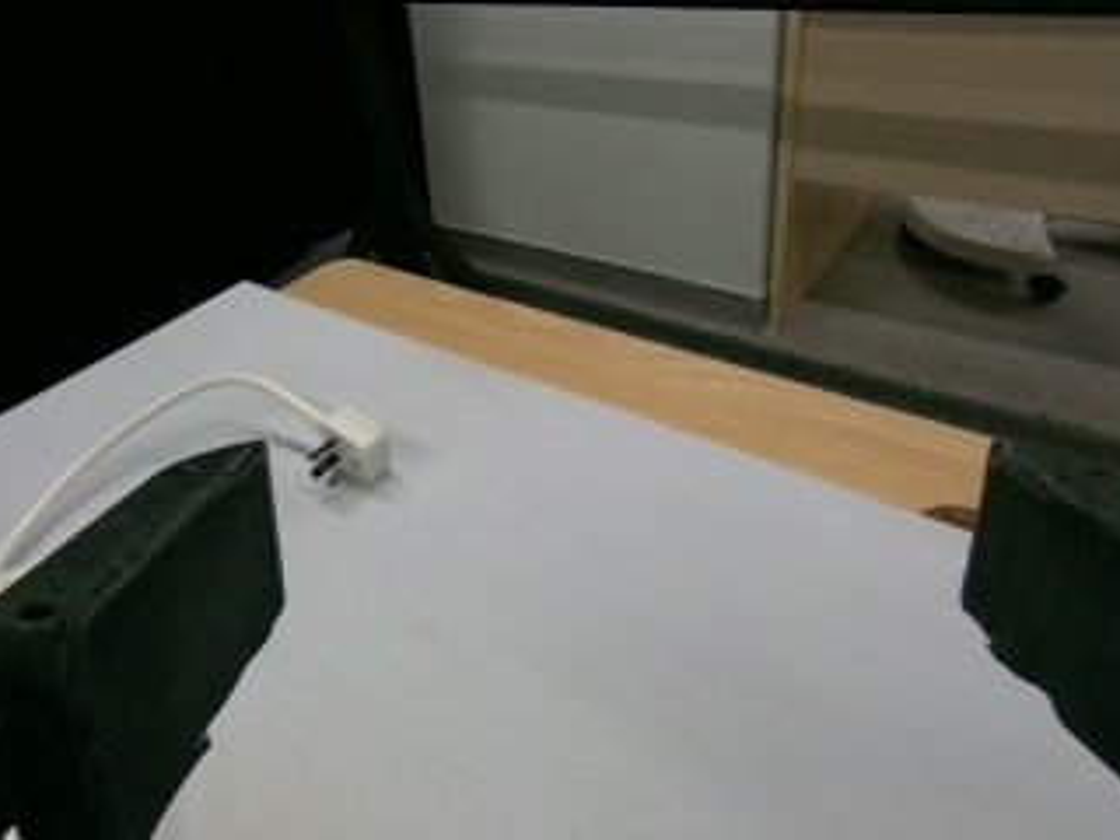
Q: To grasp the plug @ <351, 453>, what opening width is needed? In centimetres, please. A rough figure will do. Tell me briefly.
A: 3 cm or so.
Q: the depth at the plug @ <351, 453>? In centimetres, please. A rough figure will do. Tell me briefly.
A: Looks like 39 cm.
